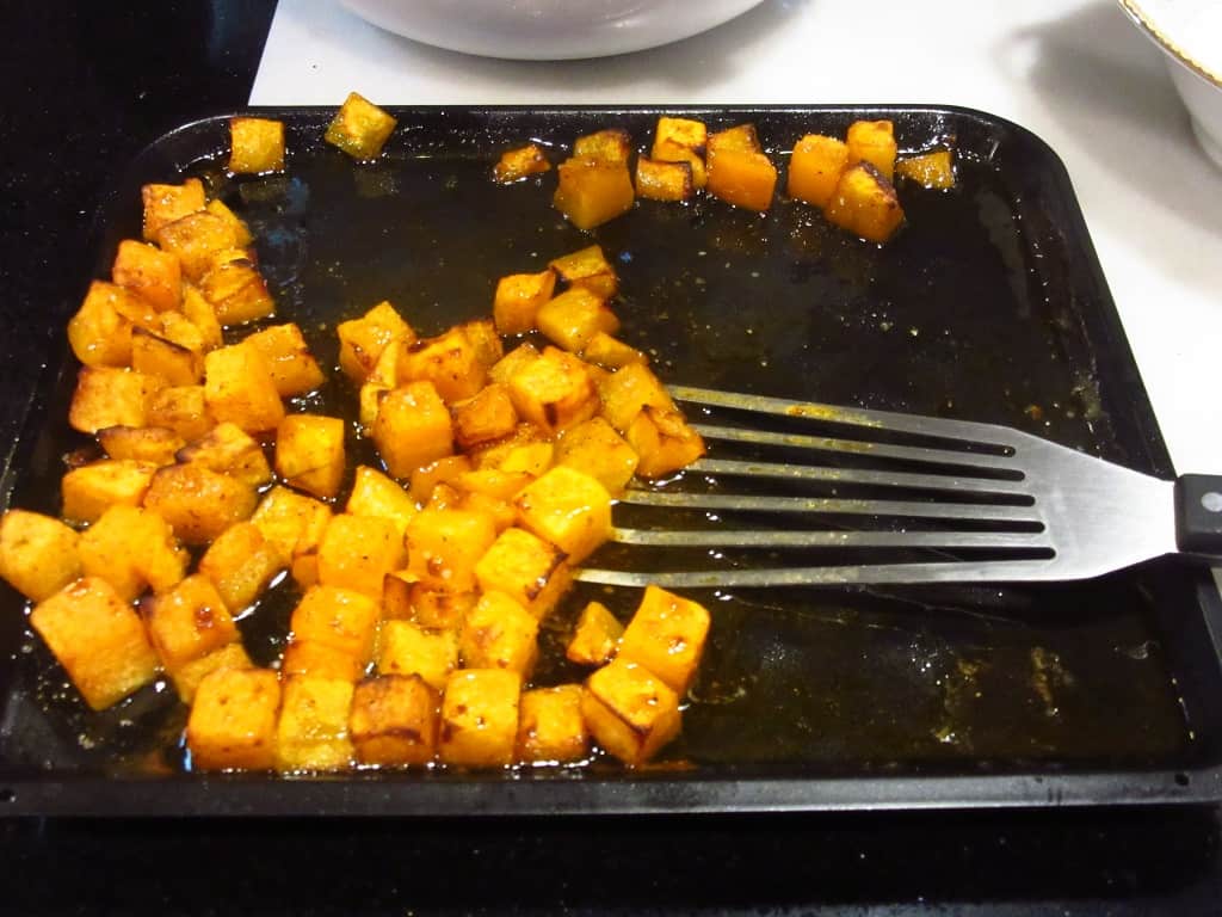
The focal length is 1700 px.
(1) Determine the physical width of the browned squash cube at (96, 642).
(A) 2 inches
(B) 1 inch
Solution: (B)
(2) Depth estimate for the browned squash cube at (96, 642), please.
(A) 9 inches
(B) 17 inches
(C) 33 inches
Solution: (B)
